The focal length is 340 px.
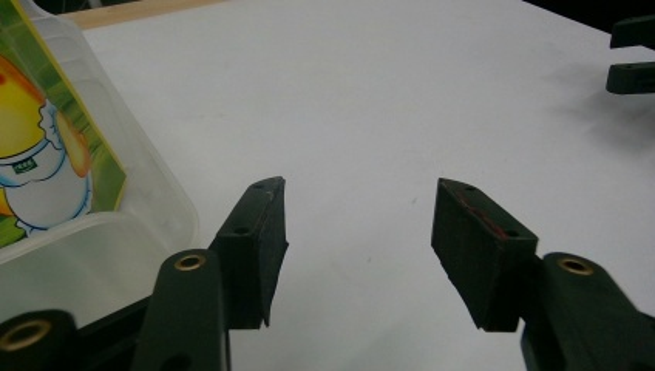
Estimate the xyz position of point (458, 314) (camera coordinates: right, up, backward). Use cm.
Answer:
(6.6, -6.5, -16.9)

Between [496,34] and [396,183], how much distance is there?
0.913ft

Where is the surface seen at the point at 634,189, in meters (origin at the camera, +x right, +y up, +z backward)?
(0.219, -0.002, -0.238)

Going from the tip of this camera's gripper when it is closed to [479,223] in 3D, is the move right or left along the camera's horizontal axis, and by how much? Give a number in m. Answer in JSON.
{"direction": "right", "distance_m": 0.026}

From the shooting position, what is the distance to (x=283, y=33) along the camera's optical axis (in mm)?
344

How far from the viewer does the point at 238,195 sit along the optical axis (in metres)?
0.20

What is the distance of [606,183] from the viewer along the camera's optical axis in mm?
240

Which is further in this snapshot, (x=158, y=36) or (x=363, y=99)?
(x=158, y=36)

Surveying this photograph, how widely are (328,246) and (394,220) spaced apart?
0.148ft

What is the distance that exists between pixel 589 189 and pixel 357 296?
18.9 centimetres

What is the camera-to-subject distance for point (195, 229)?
18.7 centimetres

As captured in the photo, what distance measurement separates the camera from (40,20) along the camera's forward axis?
201 millimetres

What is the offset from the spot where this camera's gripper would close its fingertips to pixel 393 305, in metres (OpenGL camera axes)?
(0.023, -0.053, -0.056)

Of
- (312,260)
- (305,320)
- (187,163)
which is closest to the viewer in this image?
(305,320)

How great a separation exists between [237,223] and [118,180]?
0.15 metres

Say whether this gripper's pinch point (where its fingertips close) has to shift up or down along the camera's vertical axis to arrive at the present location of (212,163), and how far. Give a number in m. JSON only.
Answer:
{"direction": "up", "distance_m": 0.022}

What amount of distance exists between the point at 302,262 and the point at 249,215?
0.10 m

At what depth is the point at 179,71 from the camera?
285mm

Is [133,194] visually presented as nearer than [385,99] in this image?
Yes

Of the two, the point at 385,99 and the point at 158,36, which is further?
the point at 158,36

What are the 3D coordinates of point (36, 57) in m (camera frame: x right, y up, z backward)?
(-0.116, 0.051, -0.133)

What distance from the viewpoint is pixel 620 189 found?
0.24 m

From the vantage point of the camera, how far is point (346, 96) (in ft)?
0.92

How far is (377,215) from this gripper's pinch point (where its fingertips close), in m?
0.09

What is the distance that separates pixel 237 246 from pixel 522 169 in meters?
0.23

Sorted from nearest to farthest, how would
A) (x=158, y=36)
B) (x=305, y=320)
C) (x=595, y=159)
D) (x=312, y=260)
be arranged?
(x=305, y=320), (x=312, y=260), (x=595, y=159), (x=158, y=36)

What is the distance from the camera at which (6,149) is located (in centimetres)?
12.0
